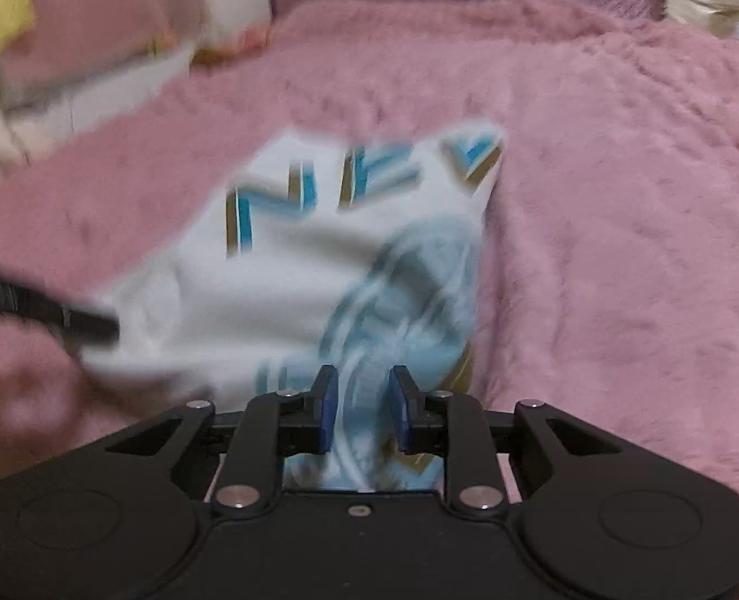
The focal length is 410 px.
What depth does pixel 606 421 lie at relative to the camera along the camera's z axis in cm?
16.0

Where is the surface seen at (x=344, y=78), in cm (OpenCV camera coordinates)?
(-5.0, -44.6, 75.6)

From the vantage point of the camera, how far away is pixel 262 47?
59.12 inches

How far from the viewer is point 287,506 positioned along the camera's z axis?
57 mm

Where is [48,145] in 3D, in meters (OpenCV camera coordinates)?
(-1.012, -0.481, 0.952)

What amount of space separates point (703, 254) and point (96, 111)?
1621 millimetres

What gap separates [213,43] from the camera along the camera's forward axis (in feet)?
5.009

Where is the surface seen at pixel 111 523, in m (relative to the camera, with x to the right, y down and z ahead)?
(-0.037, 0.033, 0.045)

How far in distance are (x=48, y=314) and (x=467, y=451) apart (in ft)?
0.578

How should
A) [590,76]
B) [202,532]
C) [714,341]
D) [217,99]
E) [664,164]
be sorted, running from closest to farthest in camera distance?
[202,532]
[714,341]
[664,164]
[590,76]
[217,99]

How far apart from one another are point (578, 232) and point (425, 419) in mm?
236

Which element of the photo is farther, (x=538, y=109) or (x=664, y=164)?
(x=538, y=109)

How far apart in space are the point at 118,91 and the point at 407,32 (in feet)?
3.559

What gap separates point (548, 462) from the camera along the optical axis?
6.6 centimetres

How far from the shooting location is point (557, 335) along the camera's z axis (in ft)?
0.666

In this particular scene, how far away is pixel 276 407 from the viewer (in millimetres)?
92

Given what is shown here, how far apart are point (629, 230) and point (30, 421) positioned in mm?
459

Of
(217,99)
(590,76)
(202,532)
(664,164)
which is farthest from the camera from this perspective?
(217,99)

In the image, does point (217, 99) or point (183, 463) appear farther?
point (217, 99)

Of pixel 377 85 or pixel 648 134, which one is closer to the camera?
pixel 648 134

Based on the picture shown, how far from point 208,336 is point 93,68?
1610 millimetres

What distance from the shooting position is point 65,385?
23.4cm

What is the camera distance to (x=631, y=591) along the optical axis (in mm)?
34
